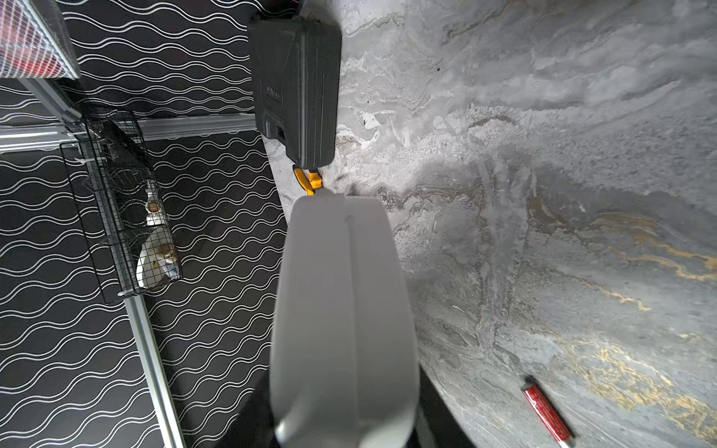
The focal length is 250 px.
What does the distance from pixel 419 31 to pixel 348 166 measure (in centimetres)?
19.8

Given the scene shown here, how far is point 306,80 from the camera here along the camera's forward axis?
13.49 inches

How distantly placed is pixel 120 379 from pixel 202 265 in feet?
0.91

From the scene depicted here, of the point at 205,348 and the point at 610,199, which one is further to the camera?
the point at 205,348

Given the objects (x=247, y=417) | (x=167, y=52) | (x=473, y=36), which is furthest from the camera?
(x=167, y=52)

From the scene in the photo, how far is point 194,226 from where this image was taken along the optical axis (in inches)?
27.14

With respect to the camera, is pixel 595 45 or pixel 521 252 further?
pixel 521 252

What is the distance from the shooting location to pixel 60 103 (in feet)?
1.51

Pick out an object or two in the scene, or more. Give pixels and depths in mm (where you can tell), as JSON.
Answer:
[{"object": "battery", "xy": [547, 414], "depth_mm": 224}, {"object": "alarm", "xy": [341, 310]}]

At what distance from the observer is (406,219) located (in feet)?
1.07

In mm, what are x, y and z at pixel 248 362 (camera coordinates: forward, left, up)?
(700, 277, -374)

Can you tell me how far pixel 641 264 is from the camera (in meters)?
0.16

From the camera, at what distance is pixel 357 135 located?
1.219 feet

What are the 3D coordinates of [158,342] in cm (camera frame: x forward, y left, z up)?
(61.3, 46.2, -28.2)

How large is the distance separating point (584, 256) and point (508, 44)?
159mm

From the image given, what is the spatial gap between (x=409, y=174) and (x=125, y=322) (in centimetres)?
71.1

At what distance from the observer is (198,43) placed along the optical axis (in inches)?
18.84

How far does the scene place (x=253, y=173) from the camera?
0.79 meters
